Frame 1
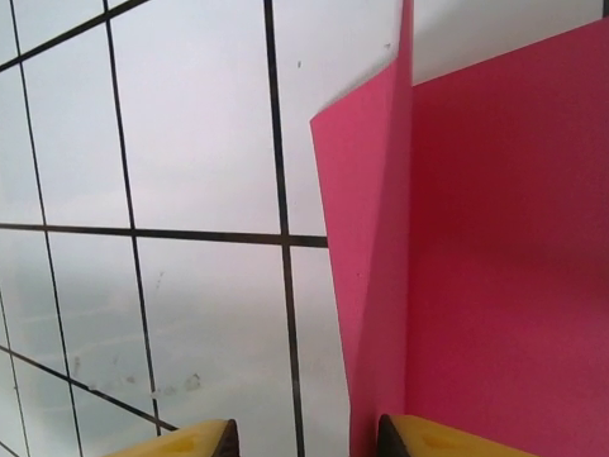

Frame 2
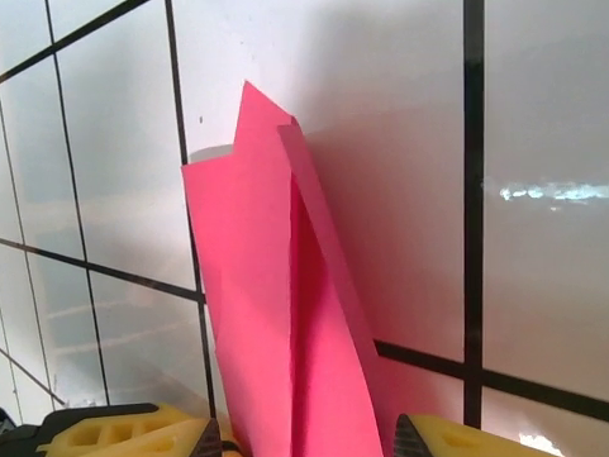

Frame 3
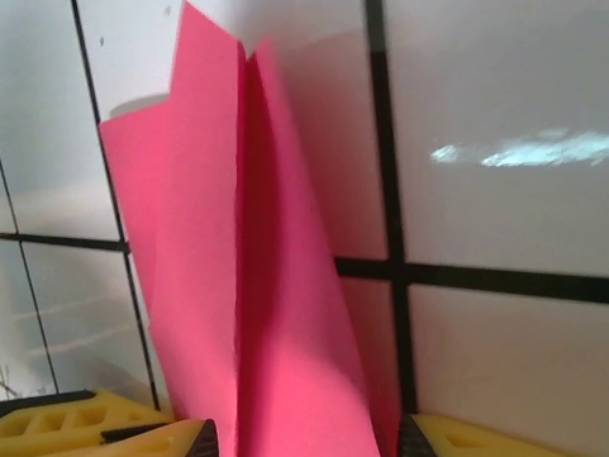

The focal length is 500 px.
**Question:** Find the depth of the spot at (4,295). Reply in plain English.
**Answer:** Judging by eye, the spot at (4,295) is 10.3 inches from the camera.

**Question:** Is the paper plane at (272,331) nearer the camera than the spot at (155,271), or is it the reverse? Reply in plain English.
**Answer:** The paper plane at (272,331) and the spot at (155,271) differ in depth, and the closer of them is the paper plane at (272,331).

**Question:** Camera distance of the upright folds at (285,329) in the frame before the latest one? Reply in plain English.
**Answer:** The estimated depth of the upright folds at (285,329) in the frame before the latest one from the camera is 5.1 inches.

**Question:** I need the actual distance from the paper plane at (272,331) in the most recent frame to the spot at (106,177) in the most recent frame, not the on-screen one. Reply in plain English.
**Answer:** The distance of the paper plane at (272,331) in the most recent frame from the spot at (106,177) in the most recent frame is about 3.2 inches.

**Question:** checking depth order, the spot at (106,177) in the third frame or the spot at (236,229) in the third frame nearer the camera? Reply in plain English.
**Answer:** When the spot at (106,177) in the third frame and the spot at (236,229) in the third frame are compared by distance to the camera, the closer is the spot at (236,229) in the third frame.

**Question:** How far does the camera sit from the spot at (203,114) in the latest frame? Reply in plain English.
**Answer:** In camera coordinates, the spot at (203,114) in the latest frame has a depth of 4.1 inches.

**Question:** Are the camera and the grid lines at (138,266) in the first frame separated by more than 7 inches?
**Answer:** Yes.

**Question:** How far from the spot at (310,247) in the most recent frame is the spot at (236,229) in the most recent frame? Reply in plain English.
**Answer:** The spot at (236,229) in the most recent frame and the spot at (310,247) in the most recent frame are 0.7 inches apart.

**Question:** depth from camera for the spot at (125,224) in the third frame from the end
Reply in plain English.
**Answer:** The spot at (125,224) in the third frame from the end has a depth from the camera of 9.8 inches.

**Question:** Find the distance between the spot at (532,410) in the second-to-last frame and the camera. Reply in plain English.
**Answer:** From the lens, the spot at (532,410) in the second-to-last frame is about 3.6 inches away.

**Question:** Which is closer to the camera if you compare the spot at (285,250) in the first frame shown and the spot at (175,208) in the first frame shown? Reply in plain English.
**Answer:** Of the spot at (285,250) in the first frame shown and the spot at (175,208) in the first frame shown, the lower depth value goes to the spot at (285,250) in the first frame shown.

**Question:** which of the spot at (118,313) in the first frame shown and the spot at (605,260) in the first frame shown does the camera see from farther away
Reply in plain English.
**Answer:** Of the two, the spot at (118,313) in the first frame shown and the spot at (605,260) in the first frame shown, the farther is the spot at (118,313) in the first frame shown.

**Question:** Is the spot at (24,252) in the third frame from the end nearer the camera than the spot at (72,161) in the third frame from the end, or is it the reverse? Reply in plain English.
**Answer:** When the spot at (24,252) in the third frame from the end and the spot at (72,161) in the third frame from the end are compared by distance to the camera, the closer is the spot at (72,161) in the third frame from the end.

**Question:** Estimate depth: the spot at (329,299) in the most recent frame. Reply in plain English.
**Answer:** Measured from the camera, the spot at (329,299) in the most recent frame is 3.7 inches away.

